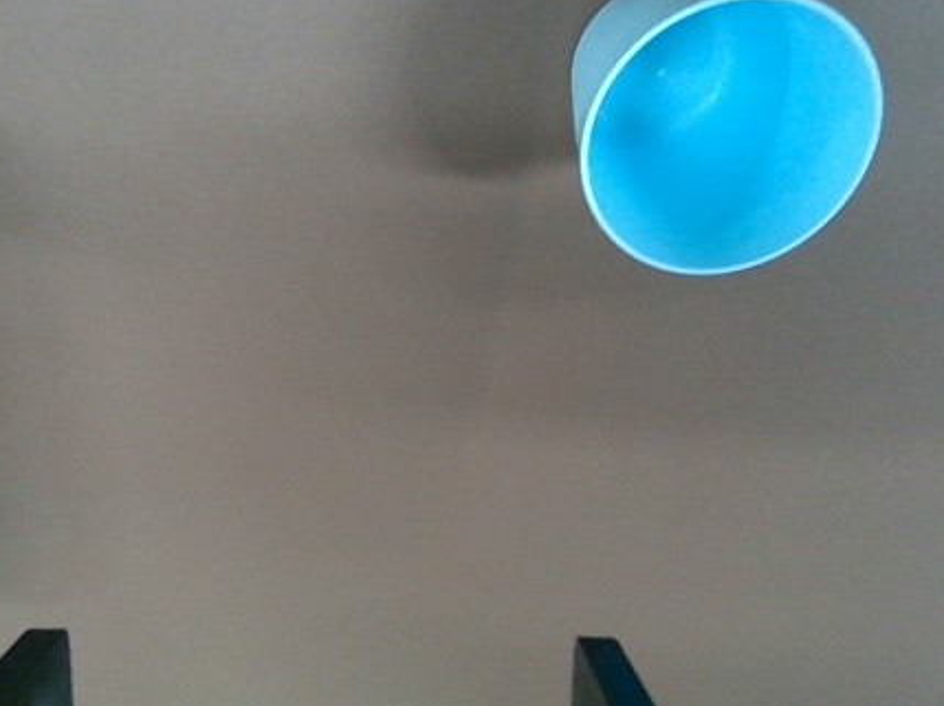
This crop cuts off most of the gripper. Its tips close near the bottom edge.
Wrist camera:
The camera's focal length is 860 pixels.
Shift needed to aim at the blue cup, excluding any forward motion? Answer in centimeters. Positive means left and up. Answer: -13.0, 13.7
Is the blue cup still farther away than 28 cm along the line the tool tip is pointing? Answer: No
